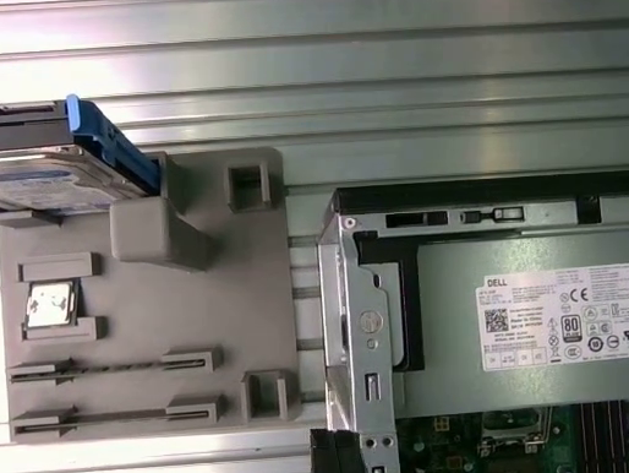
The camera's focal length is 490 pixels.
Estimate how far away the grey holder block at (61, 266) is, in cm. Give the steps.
Actual size ~ 6.0 cm
Opposite edges: (18, 271), (99, 263)
Size in the image = sqrt((99 - 18)**2 + (271 - 263)**2) = 81 px
Distance = focal length * actual size / size in the image = 490 * 6.0 / 81 = 36.3 cm
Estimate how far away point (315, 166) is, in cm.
37.9
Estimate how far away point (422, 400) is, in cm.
21.4
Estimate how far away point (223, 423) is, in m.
0.36
